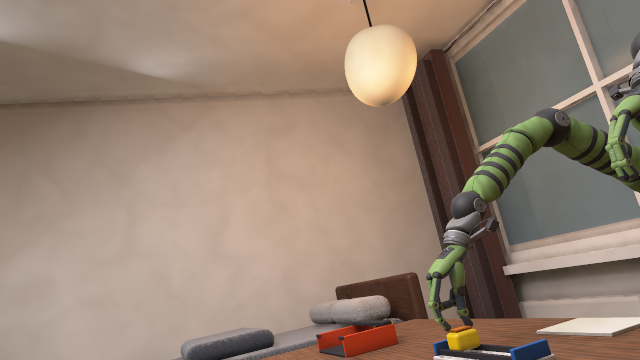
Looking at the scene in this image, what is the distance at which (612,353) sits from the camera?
70.4 cm

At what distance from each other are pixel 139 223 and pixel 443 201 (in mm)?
2367

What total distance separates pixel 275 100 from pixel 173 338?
6.904 ft

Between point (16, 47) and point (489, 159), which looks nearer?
point (489, 159)

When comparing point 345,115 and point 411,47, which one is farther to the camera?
point 345,115

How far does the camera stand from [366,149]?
4144mm

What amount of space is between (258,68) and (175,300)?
1855 millimetres

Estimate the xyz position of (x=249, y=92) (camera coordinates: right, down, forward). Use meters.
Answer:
(-0.610, -0.757, 3.866)

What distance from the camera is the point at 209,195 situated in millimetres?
3544

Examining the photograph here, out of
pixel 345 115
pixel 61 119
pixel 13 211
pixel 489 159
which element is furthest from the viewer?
pixel 345 115

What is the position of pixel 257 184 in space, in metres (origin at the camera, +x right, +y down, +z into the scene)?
(-0.518, 0.037, 3.701)

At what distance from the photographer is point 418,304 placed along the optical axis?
2459 millimetres

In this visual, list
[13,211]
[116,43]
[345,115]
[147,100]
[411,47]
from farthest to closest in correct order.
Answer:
[345,115] > [147,100] > [13,211] > [116,43] > [411,47]

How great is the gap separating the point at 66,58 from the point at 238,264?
1846 mm

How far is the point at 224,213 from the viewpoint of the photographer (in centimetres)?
354.2

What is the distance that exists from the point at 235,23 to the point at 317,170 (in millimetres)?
1486

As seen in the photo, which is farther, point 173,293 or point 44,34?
point 173,293

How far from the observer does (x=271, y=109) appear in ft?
12.931

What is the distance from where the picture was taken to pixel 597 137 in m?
1.149

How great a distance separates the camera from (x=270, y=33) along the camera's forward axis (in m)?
3.067

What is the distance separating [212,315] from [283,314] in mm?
539

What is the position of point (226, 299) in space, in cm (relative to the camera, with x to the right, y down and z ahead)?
(-70.3, 89.9, 336.1)

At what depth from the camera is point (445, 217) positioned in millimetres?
3596
